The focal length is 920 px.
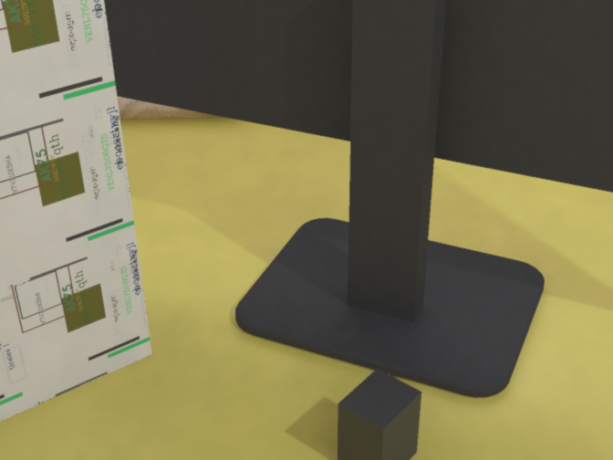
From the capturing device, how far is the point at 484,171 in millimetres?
925

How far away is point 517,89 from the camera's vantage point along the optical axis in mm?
607

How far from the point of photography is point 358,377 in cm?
67.5

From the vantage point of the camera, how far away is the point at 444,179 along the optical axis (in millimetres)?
913

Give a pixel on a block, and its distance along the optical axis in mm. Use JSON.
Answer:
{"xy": [379, 420], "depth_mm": 562}

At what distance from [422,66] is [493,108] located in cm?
6.1

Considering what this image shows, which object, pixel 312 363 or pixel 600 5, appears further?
pixel 312 363

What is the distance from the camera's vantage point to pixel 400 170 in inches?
25.37

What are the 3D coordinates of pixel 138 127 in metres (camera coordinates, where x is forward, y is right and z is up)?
(1.015, -0.186, 0.114)

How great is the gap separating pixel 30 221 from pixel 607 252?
49.3cm

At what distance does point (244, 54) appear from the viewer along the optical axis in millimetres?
680

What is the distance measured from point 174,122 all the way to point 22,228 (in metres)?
0.459

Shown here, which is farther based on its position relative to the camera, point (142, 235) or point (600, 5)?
point (142, 235)

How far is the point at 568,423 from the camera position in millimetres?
634

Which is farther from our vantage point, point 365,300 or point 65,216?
point 365,300

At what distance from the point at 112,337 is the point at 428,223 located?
24.7cm

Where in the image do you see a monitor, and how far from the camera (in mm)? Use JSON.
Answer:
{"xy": [414, 108], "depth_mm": 615}

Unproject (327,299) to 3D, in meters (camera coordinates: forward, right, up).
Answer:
(0.736, 0.016, -0.056)

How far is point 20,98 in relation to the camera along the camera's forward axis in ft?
1.774
